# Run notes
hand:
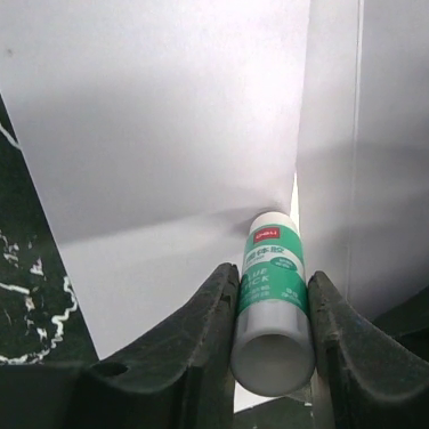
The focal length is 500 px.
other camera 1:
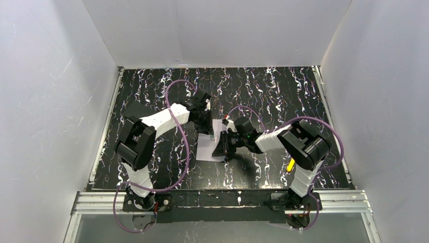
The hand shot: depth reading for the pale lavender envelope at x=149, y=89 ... 148 millimetres
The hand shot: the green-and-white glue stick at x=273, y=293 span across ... 17 millimetres
